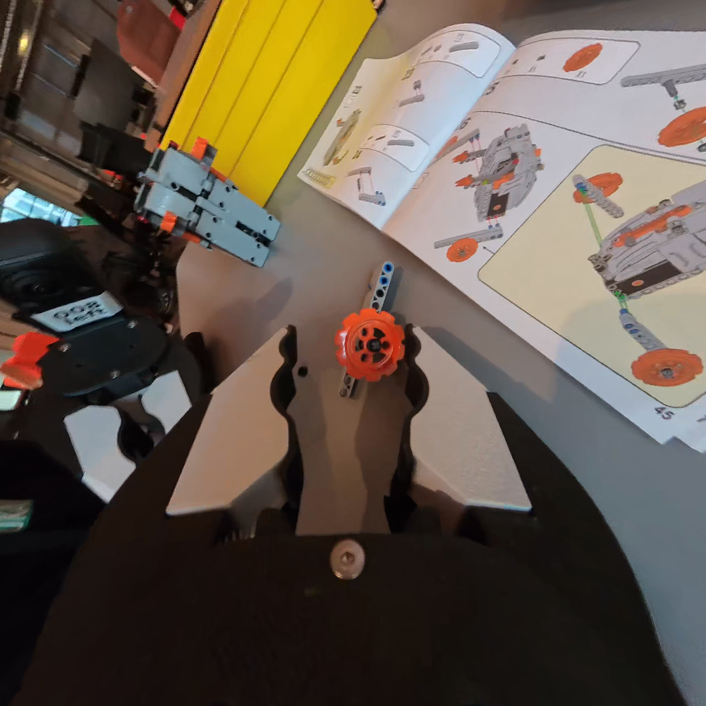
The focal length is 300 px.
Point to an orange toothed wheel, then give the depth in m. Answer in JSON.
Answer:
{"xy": [370, 345], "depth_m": 0.156}

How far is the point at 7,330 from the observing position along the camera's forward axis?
16.243 ft

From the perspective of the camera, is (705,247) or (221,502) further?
(705,247)

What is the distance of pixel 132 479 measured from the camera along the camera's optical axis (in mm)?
67

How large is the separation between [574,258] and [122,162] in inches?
85.85

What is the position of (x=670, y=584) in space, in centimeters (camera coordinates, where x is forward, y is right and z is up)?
(8.5, 9.1, -6.6)

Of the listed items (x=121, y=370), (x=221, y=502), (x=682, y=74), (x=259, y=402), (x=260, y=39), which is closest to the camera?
(x=221, y=502)

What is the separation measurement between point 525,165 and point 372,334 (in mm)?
110

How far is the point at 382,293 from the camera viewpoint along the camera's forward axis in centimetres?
18.3

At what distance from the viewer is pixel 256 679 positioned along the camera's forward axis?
3.9 centimetres

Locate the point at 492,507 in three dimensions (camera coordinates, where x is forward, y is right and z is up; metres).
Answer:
(0.062, 0.029, -0.032)

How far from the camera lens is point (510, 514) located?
0.06m

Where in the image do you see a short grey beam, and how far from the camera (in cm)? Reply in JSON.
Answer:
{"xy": [382, 284], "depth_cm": 18.3}

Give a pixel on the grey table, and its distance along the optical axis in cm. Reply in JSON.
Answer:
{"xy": [236, 305], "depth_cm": 35.2}

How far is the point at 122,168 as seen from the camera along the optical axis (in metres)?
1.60

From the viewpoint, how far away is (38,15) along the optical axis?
436.6 cm

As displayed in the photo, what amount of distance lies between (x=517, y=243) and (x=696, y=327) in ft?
0.23

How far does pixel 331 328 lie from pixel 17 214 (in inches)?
271.33

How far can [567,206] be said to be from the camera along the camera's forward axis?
5.06 inches

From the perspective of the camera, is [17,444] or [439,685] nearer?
[439,685]

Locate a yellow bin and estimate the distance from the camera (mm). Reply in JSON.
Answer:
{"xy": [267, 84], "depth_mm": 296}

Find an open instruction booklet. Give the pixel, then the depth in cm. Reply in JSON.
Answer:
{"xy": [516, 172], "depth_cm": 14.6}
